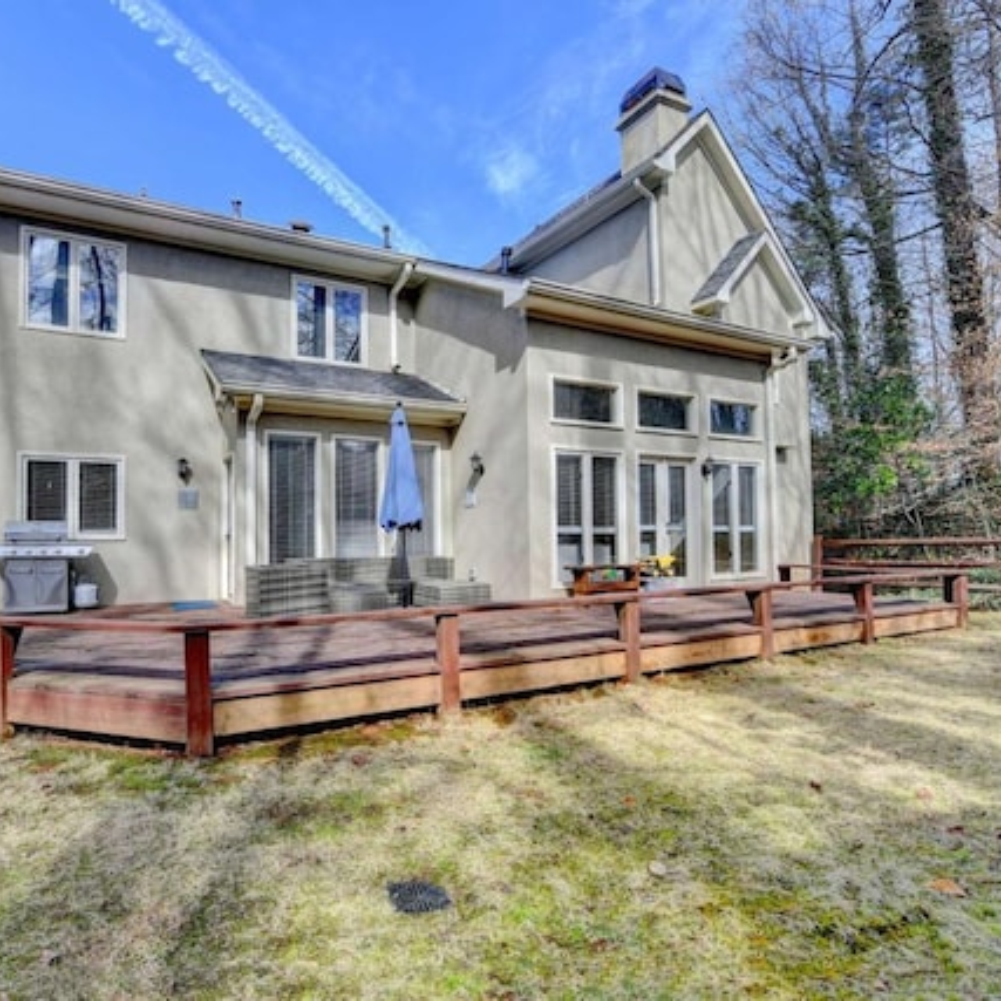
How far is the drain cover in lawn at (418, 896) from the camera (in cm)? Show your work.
Edge pixels: (389, 900), (447, 892)
Actual size ≈ 25.4 cm
Size in the image = √((447 - 389)² + (900 - 892)²) = 59 px
Focal length ≈ 630 px
Distance = focal length · actual size / size in the image = 630 · 25.4 / 59 = 271.2 cm
